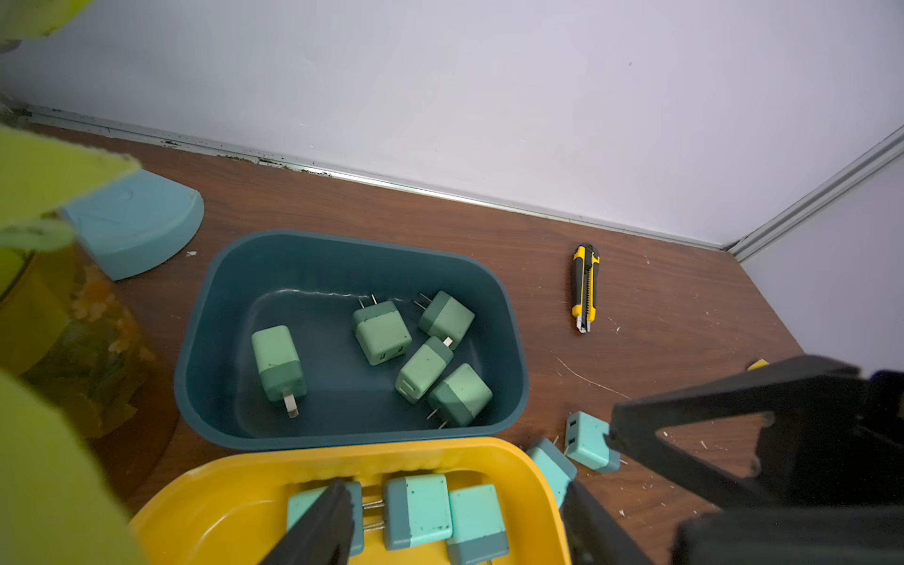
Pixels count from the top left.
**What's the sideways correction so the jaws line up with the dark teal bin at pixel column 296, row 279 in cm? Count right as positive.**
-14.7

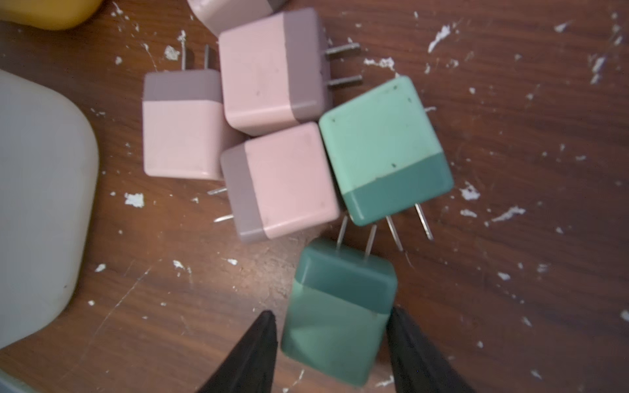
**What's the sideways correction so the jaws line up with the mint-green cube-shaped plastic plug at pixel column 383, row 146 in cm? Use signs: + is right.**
+2.4

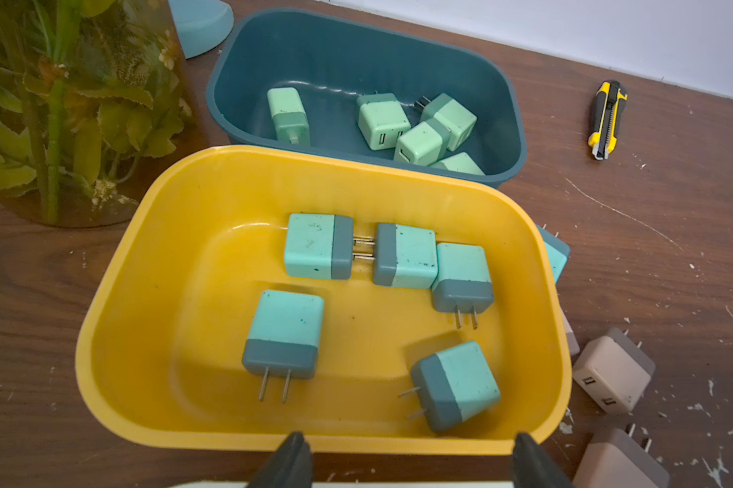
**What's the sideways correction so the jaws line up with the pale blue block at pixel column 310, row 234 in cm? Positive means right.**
-6.7

